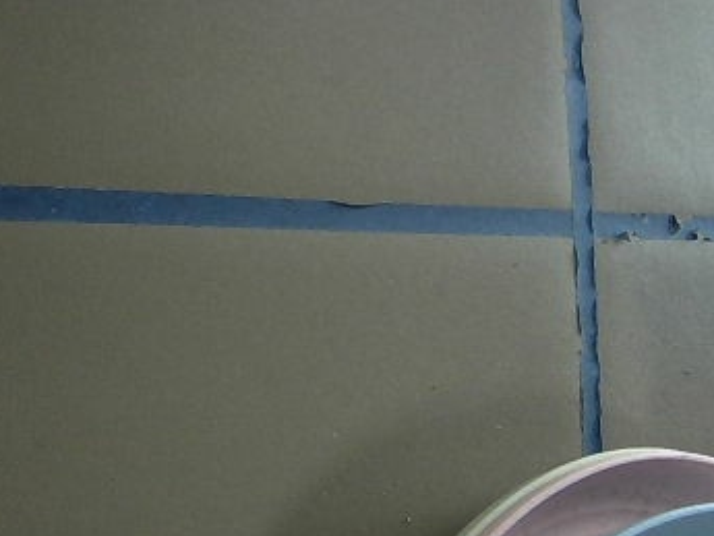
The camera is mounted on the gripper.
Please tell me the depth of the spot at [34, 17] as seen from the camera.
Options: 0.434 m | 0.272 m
0.272 m
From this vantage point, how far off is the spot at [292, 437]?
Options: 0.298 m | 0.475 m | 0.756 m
0.298 m
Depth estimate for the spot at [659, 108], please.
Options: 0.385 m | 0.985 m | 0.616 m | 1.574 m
0.385 m
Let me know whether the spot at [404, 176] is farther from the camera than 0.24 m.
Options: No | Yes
Yes
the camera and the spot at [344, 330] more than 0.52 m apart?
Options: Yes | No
No
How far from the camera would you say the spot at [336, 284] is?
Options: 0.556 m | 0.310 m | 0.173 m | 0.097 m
0.310 m
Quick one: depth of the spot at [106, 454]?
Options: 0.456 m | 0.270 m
0.270 m
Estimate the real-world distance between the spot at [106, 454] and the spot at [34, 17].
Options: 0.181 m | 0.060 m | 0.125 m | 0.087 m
0.125 m
